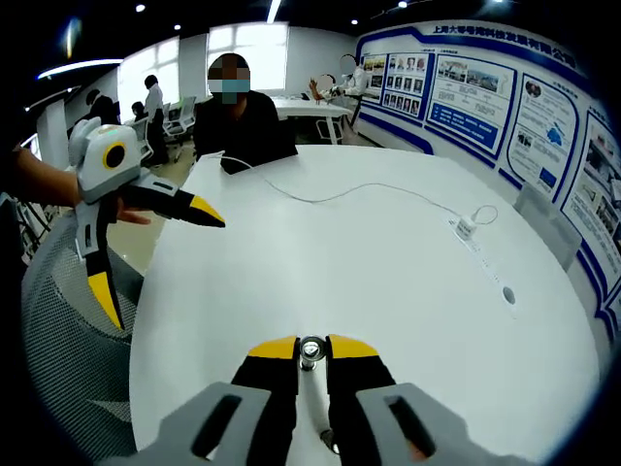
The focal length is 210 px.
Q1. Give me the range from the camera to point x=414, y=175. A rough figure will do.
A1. It's 57 centimeters away.

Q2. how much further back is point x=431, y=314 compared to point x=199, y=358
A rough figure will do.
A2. Close to 6 centimeters.

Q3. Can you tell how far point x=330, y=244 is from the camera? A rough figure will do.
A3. Close to 31 centimeters.

